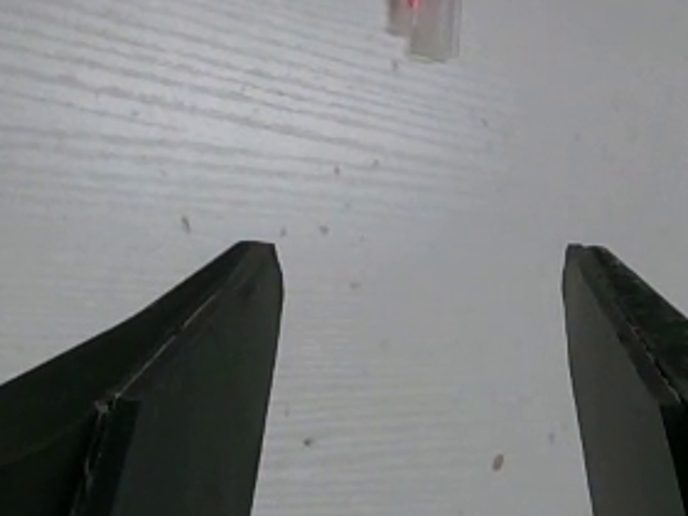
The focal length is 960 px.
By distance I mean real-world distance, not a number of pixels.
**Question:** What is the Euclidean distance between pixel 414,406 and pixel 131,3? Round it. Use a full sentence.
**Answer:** Pixel 131,3 lies at a distance from pixel 414,406 of about 15 centimeters.

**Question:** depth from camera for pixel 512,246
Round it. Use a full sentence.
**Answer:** The distance between the lens and pixel 512,246 is 33 centimeters.

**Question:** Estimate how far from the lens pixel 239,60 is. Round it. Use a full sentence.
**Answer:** Relative to the camera, pixel 239,60 sits at a depth of 29 centimeters.

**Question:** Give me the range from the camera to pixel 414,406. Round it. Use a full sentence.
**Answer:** In camera coordinates, pixel 414,406 has a depth of 31 centimeters.

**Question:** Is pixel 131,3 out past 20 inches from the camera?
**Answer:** no

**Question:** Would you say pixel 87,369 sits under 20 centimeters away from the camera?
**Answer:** yes

